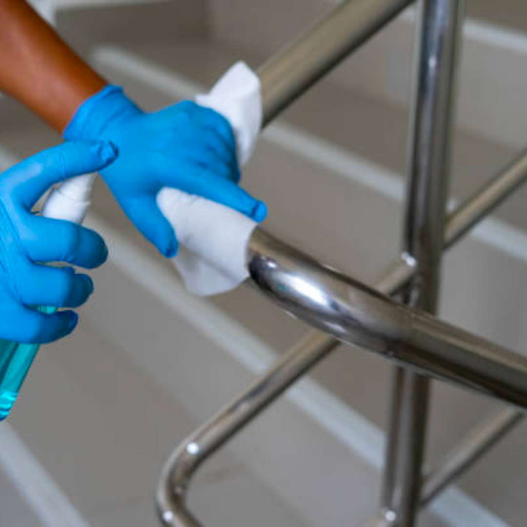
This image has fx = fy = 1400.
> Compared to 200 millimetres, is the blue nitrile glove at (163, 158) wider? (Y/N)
N
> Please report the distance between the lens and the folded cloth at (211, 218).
958 millimetres
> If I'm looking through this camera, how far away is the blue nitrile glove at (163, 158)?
1038 millimetres
